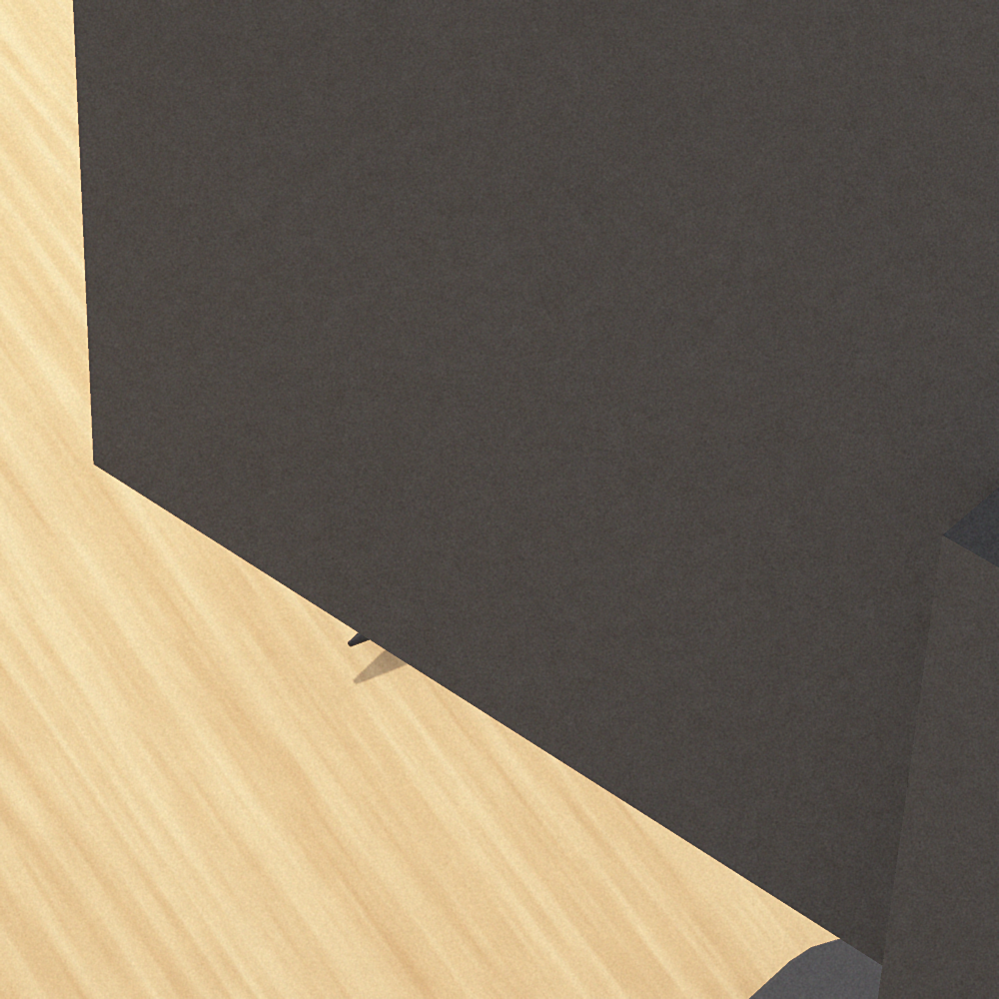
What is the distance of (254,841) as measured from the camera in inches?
46.75

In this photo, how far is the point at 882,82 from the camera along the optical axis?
0.859 metres

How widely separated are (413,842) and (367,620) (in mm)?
123

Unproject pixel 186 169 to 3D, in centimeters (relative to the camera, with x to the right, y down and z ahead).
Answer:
(-7.6, -8.0, 103.6)

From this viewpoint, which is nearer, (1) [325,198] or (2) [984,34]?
(2) [984,34]

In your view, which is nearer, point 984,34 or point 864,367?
point 984,34

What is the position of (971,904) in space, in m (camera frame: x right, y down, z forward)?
(0.103, 0.088, 0.934)

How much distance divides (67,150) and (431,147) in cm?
46.3

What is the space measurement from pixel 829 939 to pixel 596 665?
0.174 m

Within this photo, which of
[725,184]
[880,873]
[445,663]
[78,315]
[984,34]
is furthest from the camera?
[78,315]

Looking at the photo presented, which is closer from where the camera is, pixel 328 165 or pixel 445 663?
pixel 328 165

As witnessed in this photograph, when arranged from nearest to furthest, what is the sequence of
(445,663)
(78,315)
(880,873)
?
1. (880,873)
2. (445,663)
3. (78,315)

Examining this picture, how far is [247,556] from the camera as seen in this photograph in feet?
3.631

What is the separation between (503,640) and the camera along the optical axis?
1.049 metres

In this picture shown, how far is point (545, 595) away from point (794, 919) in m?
0.185

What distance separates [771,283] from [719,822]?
0.168 meters

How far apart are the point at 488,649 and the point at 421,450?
5.7cm

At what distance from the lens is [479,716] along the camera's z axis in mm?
1226

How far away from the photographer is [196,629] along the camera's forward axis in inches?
49.14

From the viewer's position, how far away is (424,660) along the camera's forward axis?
3.533 feet

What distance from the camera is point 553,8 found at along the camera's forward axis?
0.915 meters

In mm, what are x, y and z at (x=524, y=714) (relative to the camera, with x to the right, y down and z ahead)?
(6, 53, 1059)

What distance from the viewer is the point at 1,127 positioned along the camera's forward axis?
141.9 cm
